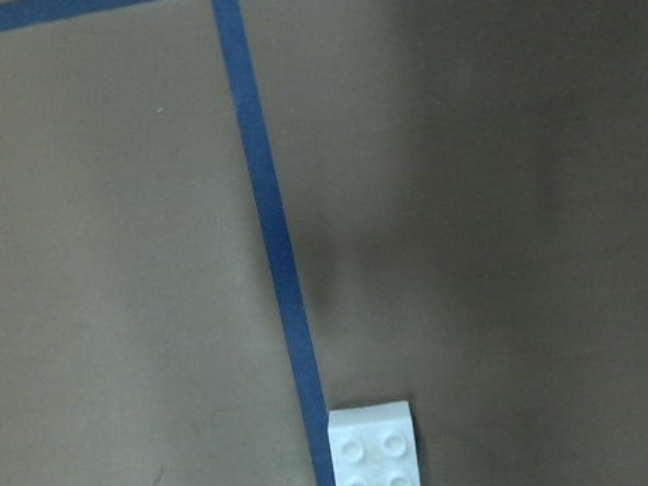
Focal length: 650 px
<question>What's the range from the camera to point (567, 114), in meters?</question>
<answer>I'd estimate 0.229 meters.</answer>
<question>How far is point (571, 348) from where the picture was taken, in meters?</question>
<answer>Maybe 0.238 meters.</answer>
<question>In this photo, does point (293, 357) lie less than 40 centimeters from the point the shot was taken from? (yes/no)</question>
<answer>Yes.</answer>
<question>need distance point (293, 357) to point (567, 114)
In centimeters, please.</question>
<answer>The distance is about 13.5 centimeters.</answer>
